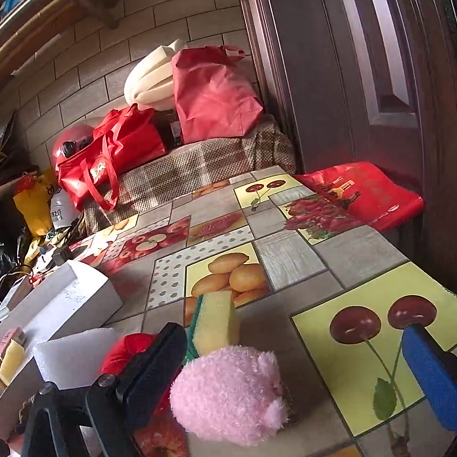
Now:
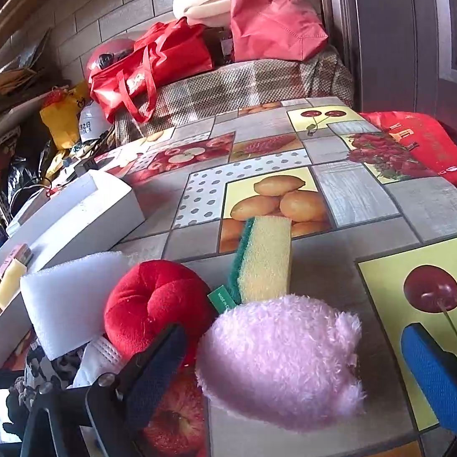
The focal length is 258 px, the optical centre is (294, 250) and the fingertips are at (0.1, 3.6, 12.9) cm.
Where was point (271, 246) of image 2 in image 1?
[216, 314]
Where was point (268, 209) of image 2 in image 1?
[220, 285]
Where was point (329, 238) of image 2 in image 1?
[268, 301]
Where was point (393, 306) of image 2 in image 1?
[322, 345]
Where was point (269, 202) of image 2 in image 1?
[221, 279]
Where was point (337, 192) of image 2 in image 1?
[274, 260]
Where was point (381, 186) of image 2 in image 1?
[311, 247]
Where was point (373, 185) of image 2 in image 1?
[304, 248]
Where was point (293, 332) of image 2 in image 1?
[228, 368]
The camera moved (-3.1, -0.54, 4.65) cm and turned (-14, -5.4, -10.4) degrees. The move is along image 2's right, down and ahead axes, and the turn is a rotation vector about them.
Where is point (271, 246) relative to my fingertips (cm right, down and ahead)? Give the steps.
Match in image 1: (216, 314)
Lens distortion: too large to triangulate
Depth ~ 13.9 cm
Right of the camera = (x - centre x) * depth / focal length = (271 - 294) * 13.9 / 258 = -1.2 cm
Down from the camera = (y - centre y) * depth / focal length = (246 - 250) * 13.9 / 258 = -0.2 cm
From the fingertips = (right, down, depth) - fingertips = (-1.2, -0.2, 13.9) - (0.1, 3.6, 12.9) = (-1.3, -3.8, 1.0) cm
Would closing now pinch that exact spot? no
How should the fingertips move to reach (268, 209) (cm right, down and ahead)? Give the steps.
Match in image 1: (220, 285)
Lens distortion: too large to triangulate
Depth ~ 23.6 cm
Right of the camera = (x - centre x) * depth / focal length = (268 - 294) * 23.6 / 258 = -2.4 cm
Down from the camera = (y - centre y) * depth / focal length = (209 - 250) * 23.6 / 258 = -3.8 cm
From the fingertips = (right, down, depth) - fingertips = (-2.4, -3.8, 23.6) - (0.1, 3.6, 12.9) = (-2.5, -7.4, 10.7) cm
Would closing now pinch that exact spot? no
